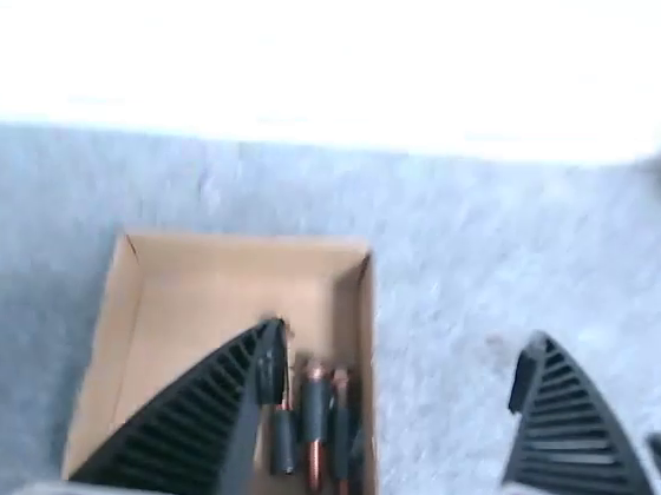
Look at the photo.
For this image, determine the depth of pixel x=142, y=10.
Roughly 13.3 inches.
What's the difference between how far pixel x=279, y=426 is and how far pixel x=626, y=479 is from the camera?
9.2 inches more distance.
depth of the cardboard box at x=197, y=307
Roughly 14.3 inches.
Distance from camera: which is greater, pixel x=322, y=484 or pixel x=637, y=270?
Pixel x=637, y=270 sits farther back.
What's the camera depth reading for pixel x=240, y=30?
It's 13.7 inches away.
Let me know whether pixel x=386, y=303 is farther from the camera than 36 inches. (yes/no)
No
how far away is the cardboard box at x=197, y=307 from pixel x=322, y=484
That's roughly 5.5 inches.
